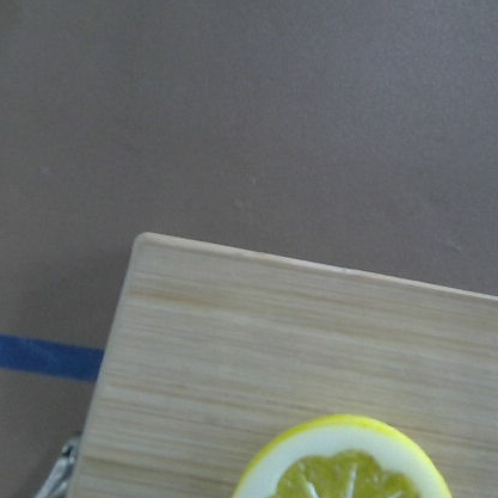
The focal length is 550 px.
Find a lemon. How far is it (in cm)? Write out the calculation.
Location: (343, 485)
Edge pixels: (245, 471), (438, 471)
Apparent size = 438 − 245 = 193 px
Physical size ≈ 4.8 cm
Depth = focal length × physical size / apparent size = 550 × 4.8 / 193 = 13.7 cm
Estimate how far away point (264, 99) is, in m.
0.199
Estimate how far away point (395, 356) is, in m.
0.163
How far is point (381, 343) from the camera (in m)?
0.164
